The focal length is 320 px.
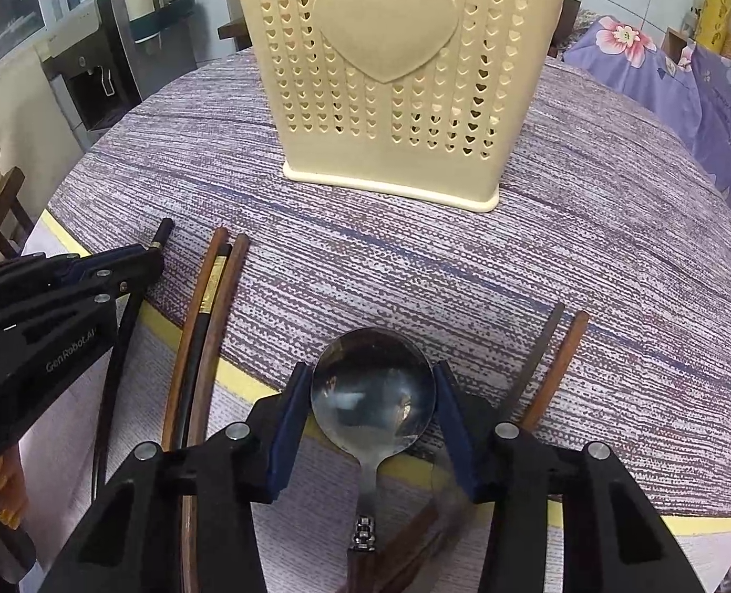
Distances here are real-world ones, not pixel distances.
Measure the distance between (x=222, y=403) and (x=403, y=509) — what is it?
0.085 m

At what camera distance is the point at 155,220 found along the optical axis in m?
0.179

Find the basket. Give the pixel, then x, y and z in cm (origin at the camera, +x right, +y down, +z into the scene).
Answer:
(392,81), at (1.1, -9.3, 11.7)

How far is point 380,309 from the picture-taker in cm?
14.3

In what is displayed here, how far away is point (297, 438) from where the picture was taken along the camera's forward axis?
9.2 centimetres

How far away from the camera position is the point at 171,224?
0.173 m

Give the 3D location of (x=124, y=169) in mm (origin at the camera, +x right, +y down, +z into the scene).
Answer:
(-223, -115, 218)

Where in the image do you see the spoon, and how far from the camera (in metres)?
(373, 390), 0.100 metres

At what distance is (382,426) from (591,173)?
23.5 centimetres

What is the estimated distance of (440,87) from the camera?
0.115 metres

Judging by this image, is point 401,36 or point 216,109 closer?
point 401,36

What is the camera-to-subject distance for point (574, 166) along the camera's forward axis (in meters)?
0.195

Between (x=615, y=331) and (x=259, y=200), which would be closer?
(x=615, y=331)

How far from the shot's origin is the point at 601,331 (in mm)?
132

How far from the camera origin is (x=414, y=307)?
14.4 centimetres

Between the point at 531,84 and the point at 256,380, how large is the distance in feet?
0.562

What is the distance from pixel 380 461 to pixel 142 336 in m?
0.132

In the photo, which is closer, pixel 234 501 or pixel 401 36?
pixel 234 501

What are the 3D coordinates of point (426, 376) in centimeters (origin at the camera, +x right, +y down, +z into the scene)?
(2.0, 2.7, 10.4)
